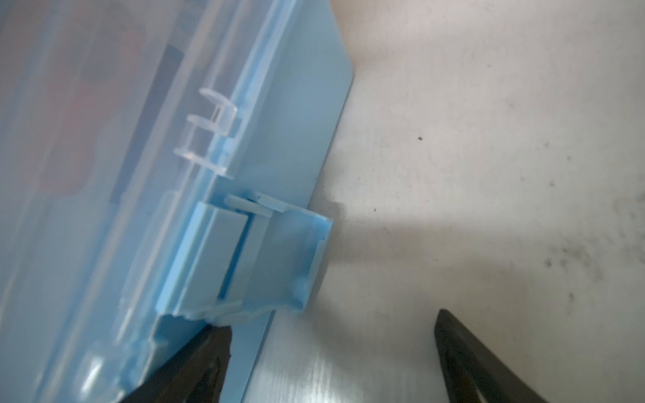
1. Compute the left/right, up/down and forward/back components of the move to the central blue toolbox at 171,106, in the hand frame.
1.9 inches to the left; 3.2 inches up; 0.4 inches forward
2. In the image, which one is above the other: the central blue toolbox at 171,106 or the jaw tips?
the central blue toolbox at 171,106
